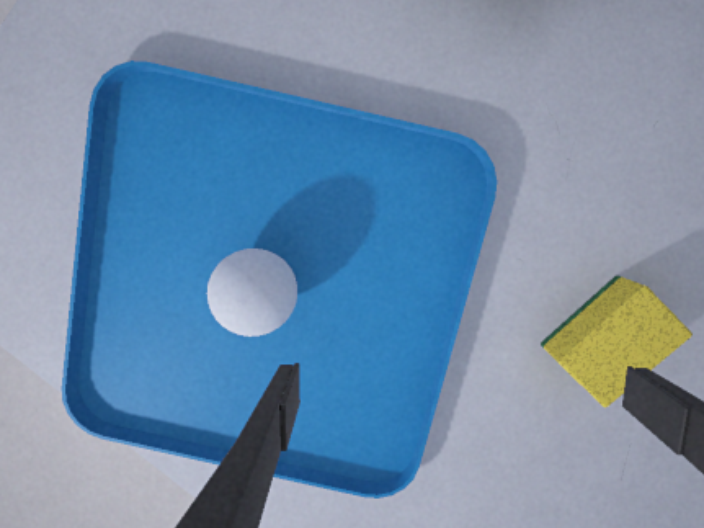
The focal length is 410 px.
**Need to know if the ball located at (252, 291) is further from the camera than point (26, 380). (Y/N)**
N

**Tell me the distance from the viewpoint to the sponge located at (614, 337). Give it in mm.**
306 millimeters.

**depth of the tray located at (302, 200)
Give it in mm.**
Roughly 334 millimeters.

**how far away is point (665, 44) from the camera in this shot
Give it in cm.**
About 29.9 centimeters.

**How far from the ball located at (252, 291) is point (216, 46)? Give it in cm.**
Best guess: 19.4 centimeters.

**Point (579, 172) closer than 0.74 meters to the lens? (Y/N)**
Y

